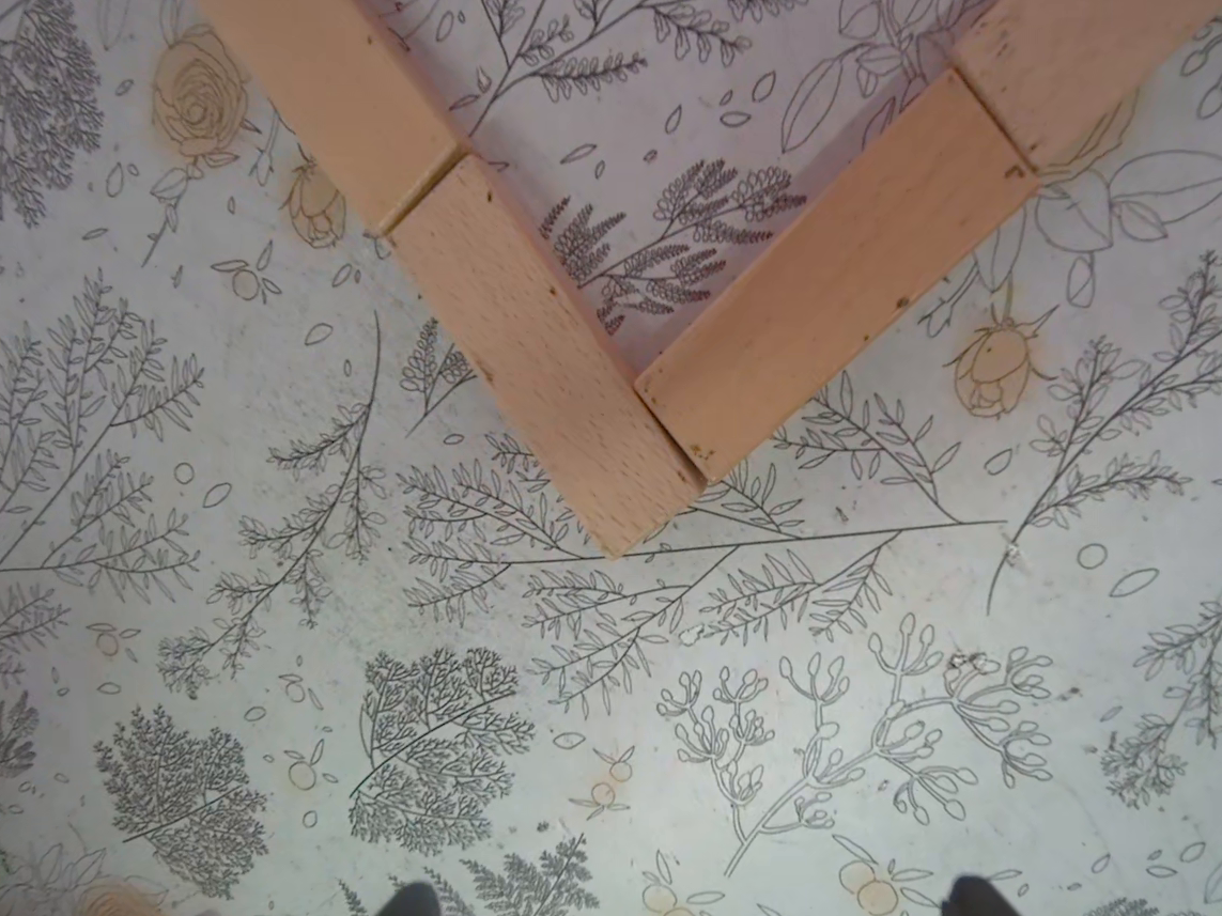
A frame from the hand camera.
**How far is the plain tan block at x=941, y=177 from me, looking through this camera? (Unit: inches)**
5.9 in.

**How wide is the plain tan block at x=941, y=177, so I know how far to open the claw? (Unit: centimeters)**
My estimate is 2.9 cm.

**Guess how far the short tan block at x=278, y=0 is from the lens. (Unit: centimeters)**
It's roughly 16.4 cm from the lens.

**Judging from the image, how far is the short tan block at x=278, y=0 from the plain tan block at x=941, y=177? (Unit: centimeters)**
Roughly 15.4 cm in a straight line.

